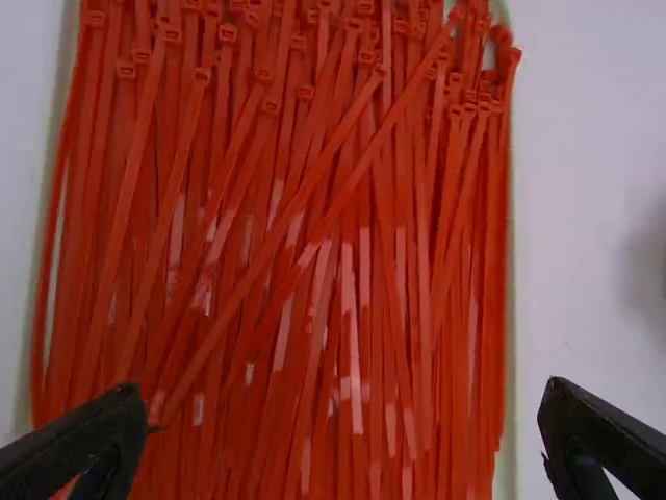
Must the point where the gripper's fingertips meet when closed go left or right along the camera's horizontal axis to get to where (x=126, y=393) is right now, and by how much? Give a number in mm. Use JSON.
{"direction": "left", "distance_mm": 47}

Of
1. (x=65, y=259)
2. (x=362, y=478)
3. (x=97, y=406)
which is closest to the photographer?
(x=97, y=406)

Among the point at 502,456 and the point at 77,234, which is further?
the point at 502,456

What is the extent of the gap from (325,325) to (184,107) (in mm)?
134

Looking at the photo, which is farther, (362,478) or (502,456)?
(502,456)

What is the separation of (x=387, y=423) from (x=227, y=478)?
3.41 inches

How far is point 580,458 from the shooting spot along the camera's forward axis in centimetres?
8.1

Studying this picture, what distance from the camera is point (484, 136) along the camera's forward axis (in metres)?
0.256

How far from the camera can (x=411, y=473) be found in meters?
0.220

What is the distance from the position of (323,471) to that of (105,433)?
0.160 meters

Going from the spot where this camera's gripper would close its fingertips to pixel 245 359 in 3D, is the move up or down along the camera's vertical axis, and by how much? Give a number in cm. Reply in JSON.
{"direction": "down", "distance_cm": 2.0}

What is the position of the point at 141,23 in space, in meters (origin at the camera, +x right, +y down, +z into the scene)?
(-0.102, -0.117, 0.205)

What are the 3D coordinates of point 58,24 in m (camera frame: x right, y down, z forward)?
(-0.143, -0.116, 0.203)

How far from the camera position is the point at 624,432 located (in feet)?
0.221

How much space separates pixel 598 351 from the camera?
278 mm

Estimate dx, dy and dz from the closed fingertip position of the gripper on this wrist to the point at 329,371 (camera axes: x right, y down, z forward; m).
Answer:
(-0.007, 0.028, 0.121)

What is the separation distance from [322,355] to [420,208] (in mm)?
100

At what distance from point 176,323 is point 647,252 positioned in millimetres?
325

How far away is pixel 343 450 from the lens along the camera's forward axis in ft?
0.701

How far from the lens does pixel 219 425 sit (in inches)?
8.03

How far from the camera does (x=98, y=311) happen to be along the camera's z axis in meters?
0.194

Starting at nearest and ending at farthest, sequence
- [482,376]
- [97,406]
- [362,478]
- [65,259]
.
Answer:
1. [97,406]
2. [65,259]
3. [362,478]
4. [482,376]

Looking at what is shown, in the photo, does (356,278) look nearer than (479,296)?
Yes

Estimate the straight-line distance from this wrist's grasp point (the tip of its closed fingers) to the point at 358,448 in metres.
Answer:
0.139

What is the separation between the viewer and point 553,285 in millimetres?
273

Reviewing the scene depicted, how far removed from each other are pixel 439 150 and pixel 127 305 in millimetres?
193

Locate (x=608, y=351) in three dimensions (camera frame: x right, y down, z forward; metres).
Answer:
(0.185, 0.068, 0.280)
